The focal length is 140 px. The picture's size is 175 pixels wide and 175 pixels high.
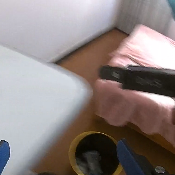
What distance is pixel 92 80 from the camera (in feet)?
4.39

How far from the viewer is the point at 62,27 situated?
1.18 meters

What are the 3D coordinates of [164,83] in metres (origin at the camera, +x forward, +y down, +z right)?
(0.116, -0.006, 0.070)

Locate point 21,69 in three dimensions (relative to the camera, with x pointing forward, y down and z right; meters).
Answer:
(0.265, -0.039, -0.132)

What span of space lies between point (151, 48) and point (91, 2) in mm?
805

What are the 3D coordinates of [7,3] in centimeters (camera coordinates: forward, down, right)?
(57.8, -46.7, -39.6)

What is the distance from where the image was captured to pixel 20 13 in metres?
0.70

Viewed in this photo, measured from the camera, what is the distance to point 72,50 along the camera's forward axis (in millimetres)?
1565

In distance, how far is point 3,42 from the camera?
0.69 meters

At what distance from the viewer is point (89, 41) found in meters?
1.87

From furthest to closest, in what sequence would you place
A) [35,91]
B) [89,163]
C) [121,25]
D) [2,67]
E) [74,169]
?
[121,25]
[89,163]
[74,169]
[2,67]
[35,91]

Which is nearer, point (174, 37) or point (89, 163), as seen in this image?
point (89, 163)

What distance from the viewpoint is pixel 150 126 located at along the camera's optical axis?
2.193 feet

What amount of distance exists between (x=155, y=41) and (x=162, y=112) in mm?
1208

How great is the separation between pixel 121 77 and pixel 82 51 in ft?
5.32

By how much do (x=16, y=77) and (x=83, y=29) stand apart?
1490mm

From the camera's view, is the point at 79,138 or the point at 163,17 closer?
the point at 79,138

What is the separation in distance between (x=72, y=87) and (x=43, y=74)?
6.4 centimetres

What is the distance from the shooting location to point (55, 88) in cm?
24.6

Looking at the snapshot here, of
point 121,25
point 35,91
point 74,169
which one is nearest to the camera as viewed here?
point 35,91

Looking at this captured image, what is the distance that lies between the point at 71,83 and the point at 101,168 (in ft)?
2.06

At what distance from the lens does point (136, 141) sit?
0.94m
